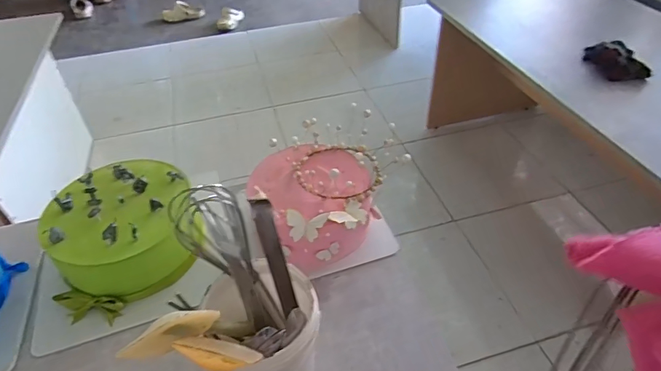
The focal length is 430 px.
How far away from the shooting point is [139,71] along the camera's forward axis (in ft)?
6.944

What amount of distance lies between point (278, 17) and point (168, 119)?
1.038 metres

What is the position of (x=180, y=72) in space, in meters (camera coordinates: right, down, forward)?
(-0.723, -0.547, 2.101)

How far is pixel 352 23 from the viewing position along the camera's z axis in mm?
2393

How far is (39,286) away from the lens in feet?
1.975

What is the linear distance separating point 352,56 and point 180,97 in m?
0.856

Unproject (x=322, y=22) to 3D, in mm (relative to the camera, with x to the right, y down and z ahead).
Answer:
(-39, -821, 2192)

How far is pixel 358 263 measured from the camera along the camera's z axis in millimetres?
609

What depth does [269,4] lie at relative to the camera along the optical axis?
250.8 cm

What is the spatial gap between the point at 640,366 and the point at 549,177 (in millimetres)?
1433

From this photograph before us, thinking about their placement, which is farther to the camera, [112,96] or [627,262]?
[112,96]

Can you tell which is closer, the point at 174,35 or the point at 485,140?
the point at 485,140

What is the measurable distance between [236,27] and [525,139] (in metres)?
1.610

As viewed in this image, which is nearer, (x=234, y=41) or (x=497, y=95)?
(x=497, y=95)

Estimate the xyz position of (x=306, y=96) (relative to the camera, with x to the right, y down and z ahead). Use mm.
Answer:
(-111, -405, 1972)

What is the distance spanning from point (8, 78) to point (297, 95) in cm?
106.3

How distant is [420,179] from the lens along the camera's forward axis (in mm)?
1460

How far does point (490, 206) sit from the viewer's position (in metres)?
1.877

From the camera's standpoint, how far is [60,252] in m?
0.542

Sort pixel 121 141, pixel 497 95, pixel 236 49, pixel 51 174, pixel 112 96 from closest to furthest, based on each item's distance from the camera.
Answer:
pixel 51 174 < pixel 497 95 < pixel 121 141 < pixel 112 96 < pixel 236 49

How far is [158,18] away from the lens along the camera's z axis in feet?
8.158

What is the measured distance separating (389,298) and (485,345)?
2.314ft

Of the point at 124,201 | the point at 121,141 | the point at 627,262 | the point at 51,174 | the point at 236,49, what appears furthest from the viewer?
the point at 236,49
